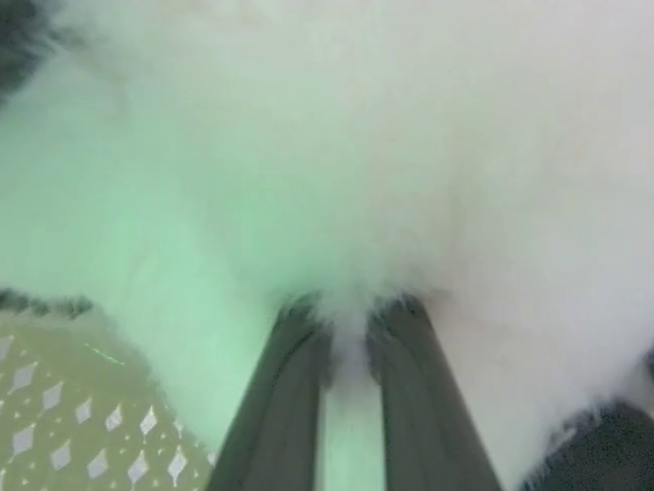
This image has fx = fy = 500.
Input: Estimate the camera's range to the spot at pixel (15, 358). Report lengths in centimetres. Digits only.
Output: 14.3
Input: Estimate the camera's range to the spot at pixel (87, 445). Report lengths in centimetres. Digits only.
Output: 13.9
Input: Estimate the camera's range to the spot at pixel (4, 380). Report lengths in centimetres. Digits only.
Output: 13.8
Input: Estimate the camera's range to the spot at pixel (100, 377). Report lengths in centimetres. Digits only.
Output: 15.7
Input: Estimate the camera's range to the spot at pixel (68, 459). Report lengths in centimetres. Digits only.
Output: 13.4
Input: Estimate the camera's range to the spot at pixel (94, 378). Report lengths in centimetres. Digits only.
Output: 15.5
